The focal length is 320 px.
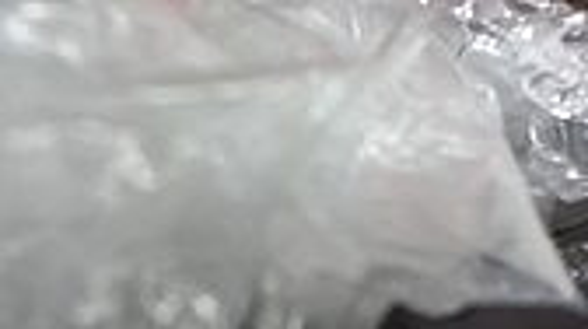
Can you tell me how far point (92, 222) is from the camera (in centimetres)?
14.5

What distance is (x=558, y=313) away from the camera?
0.09 metres
